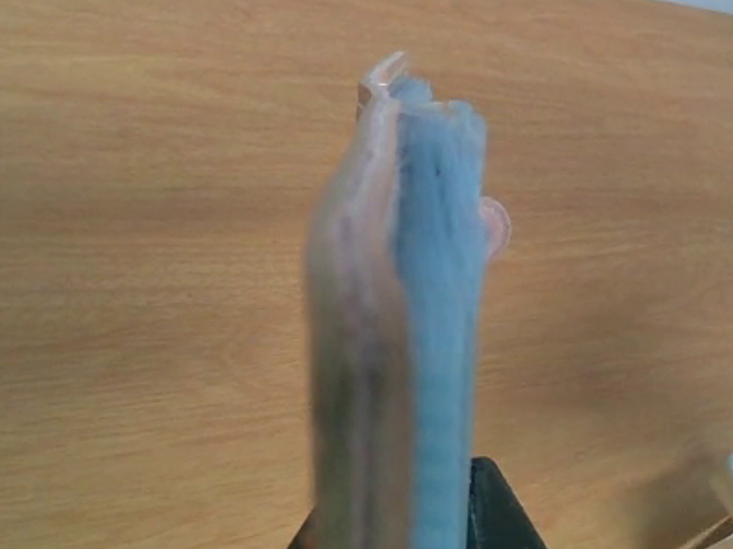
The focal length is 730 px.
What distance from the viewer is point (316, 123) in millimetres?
444

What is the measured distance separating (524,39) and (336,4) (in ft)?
0.553

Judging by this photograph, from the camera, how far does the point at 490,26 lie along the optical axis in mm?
582

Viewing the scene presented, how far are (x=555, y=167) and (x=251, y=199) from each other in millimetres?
230

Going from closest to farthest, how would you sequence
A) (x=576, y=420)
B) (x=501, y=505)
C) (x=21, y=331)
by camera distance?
(x=501, y=505), (x=21, y=331), (x=576, y=420)

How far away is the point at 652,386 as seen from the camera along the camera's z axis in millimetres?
425

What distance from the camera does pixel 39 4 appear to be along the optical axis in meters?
0.416

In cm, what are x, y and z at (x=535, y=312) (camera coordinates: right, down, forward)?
(10.0, 2.2, 42.4)

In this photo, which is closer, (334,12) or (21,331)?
(21,331)

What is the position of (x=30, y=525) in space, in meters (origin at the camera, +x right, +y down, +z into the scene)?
(-0.122, 0.091, 0.275)

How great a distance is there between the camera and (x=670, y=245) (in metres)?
0.508

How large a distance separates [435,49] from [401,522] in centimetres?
50.0

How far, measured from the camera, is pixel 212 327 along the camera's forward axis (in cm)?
34.4

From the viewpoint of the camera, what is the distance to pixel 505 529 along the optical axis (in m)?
0.073

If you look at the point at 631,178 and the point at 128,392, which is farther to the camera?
the point at 631,178

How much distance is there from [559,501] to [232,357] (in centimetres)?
17.5

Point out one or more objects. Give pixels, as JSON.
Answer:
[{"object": "holder", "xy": [398, 360]}]

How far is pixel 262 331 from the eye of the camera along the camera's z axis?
0.353m
